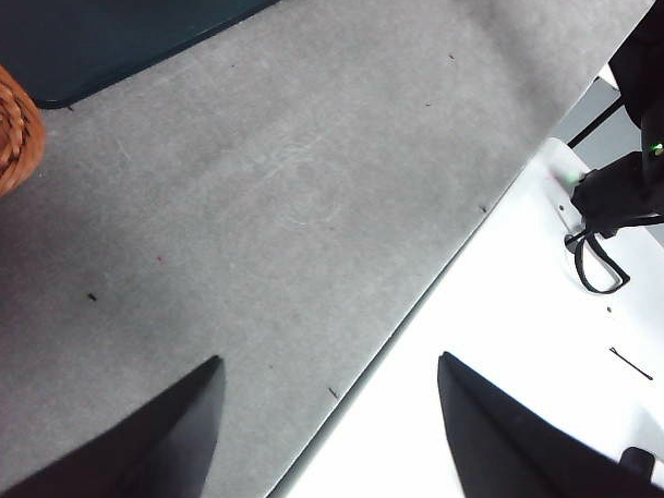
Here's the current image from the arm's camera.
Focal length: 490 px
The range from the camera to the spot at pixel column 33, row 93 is 30 centimetres.
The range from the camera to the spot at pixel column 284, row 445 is 30 centimetres.
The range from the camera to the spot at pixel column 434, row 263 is 40 centimetres.
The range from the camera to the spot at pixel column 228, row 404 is 30 centimetres.
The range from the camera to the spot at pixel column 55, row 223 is 29 centimetres.
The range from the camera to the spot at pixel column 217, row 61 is 37 centimetres.
